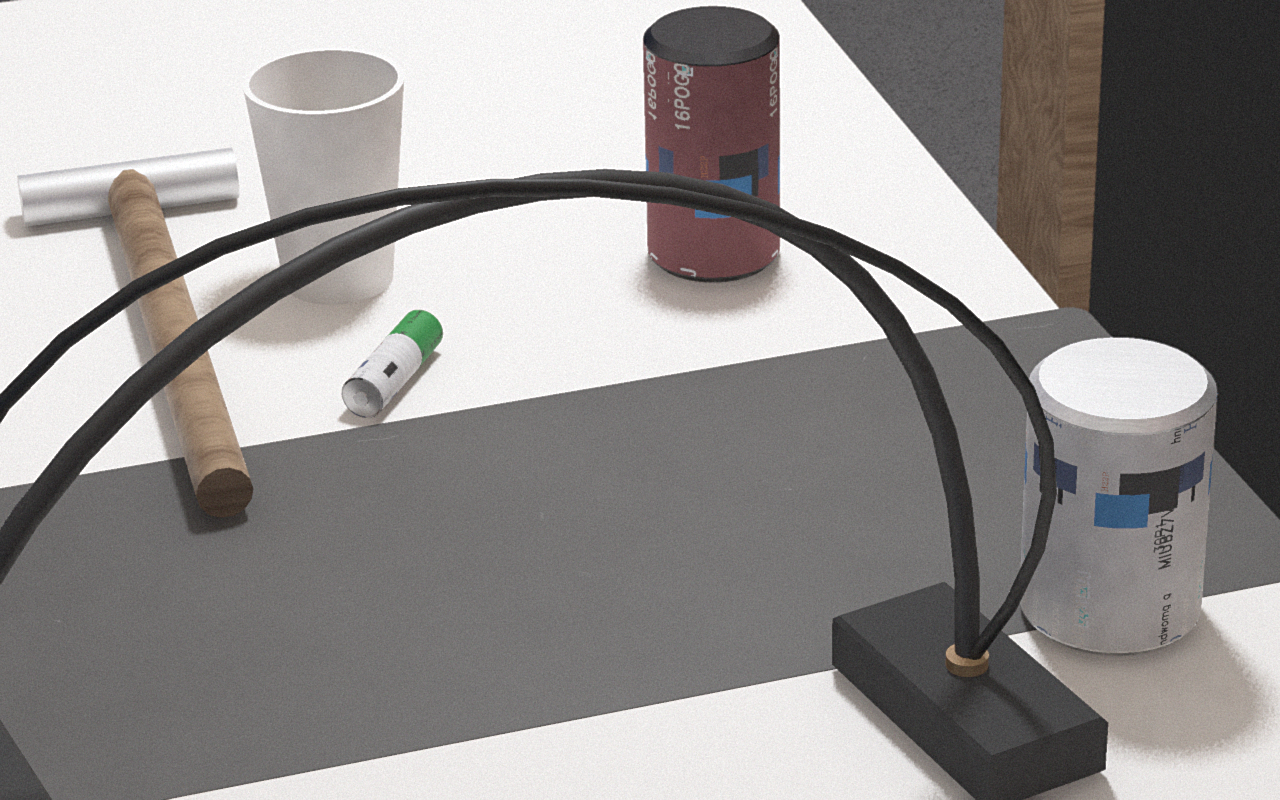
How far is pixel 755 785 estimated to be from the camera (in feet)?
4.151

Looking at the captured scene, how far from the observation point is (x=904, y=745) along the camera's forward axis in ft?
4.218

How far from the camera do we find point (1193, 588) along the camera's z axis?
133.2cm

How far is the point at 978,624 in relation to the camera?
1.282 metres

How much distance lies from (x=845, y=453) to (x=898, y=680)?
21.5cm

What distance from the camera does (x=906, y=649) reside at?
4.252 feet

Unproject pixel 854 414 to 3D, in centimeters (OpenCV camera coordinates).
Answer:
(9.8, 0.7, 150.9)

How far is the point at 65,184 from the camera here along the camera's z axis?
1683 millimetres

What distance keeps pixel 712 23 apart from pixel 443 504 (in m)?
0.297

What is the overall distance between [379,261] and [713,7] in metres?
0.204

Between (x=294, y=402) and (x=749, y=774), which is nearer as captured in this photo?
(x=749, y=774)

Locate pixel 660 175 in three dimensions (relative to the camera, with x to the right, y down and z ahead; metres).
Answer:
(0.007, -0.080, 1.175)

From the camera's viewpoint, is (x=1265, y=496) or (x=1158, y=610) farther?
(x=1265, y=496)

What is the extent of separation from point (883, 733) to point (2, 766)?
1.236 feet

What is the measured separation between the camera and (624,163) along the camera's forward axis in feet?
5.729

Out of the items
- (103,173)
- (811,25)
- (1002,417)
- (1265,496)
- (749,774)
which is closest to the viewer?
(749,774)

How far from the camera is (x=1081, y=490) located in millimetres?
1298
